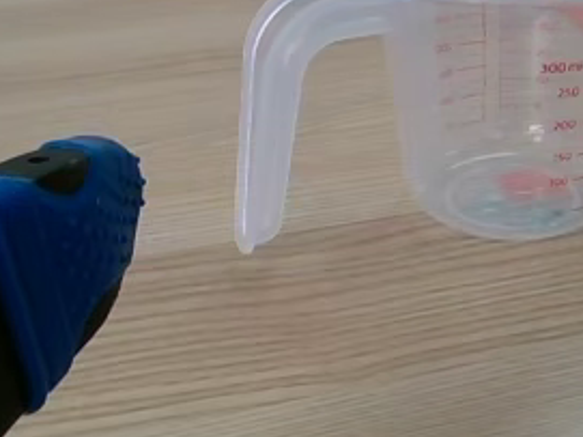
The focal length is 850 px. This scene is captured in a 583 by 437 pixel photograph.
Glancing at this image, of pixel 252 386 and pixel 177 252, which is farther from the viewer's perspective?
pixel 177 252

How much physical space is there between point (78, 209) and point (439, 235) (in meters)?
0.20

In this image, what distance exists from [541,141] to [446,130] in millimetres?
29

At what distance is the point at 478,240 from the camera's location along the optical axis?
280 mm

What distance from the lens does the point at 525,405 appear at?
0.699ft

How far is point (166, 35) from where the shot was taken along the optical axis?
19.24 inches

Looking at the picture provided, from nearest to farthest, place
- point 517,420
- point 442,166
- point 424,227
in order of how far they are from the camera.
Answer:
point 517,420 < point 442,166 < point 424,227

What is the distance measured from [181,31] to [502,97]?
29.3 centimetres

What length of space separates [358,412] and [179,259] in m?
0.10

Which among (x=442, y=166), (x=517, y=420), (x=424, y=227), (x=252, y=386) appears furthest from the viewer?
(x=424, y=227)

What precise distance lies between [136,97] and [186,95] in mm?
24

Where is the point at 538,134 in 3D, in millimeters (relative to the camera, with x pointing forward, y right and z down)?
(246, 74, -25)

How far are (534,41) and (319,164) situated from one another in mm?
130

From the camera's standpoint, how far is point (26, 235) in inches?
3.62

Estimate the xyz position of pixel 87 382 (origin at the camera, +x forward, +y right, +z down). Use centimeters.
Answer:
(24.3, -5.5, 4.5)

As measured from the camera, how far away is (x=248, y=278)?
27.6 cm

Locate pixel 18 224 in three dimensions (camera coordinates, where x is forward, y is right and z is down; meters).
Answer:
(0.090, -0.027, 0.001)

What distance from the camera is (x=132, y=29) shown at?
1.659ft

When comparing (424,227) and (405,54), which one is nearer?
(405,54)

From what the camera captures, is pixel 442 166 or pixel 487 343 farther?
pixel 442 166

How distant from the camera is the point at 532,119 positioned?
242mm

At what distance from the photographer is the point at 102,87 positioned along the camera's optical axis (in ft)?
1.42

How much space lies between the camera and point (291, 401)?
0.23 metres
